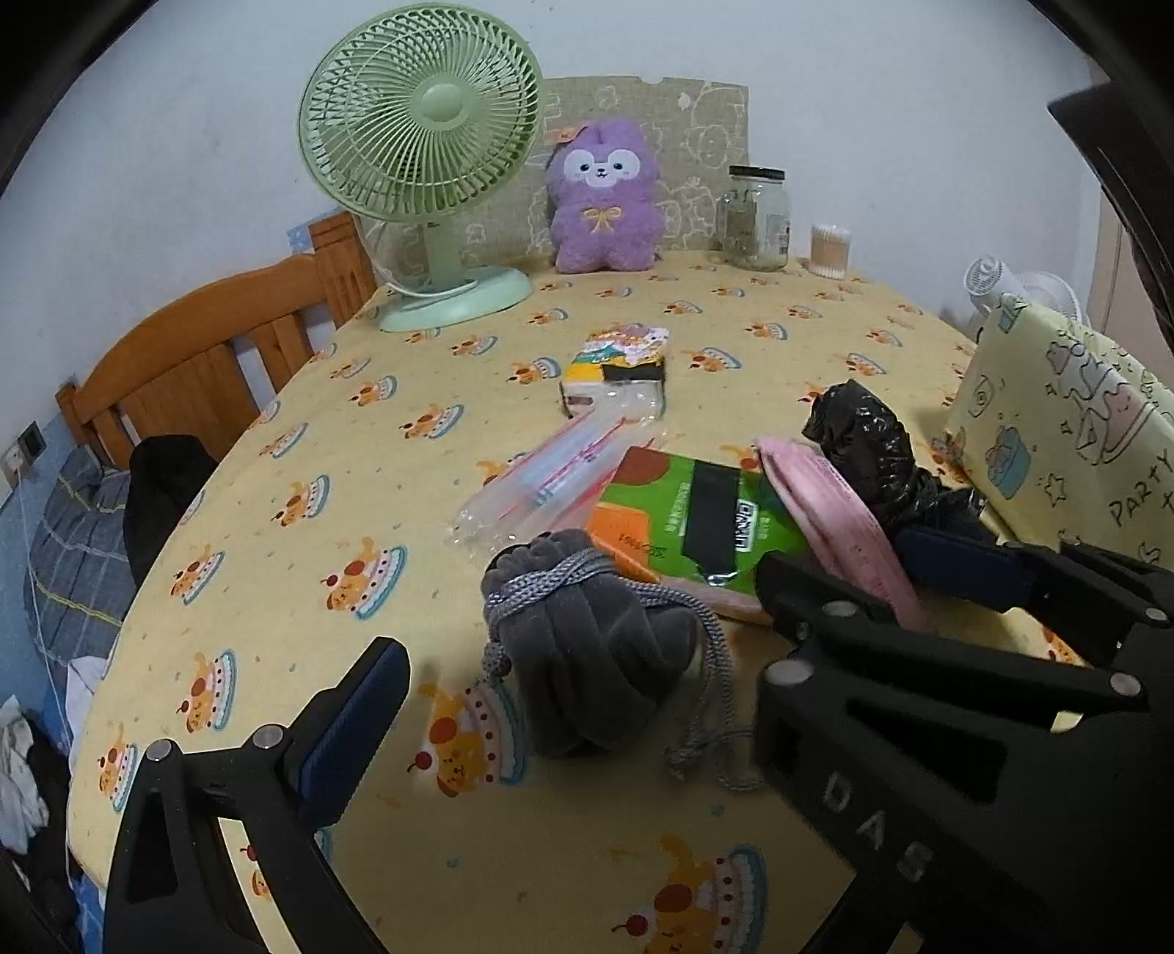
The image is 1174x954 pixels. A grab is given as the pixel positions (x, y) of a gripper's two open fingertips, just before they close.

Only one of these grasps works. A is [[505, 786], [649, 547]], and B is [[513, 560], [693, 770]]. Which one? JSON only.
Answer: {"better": "B", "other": "blocked"}

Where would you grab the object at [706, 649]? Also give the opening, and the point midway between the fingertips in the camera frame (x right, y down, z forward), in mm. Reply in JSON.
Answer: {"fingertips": [[467, 624], [754, 669]], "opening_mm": 87, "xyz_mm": [3, 39, 126]}

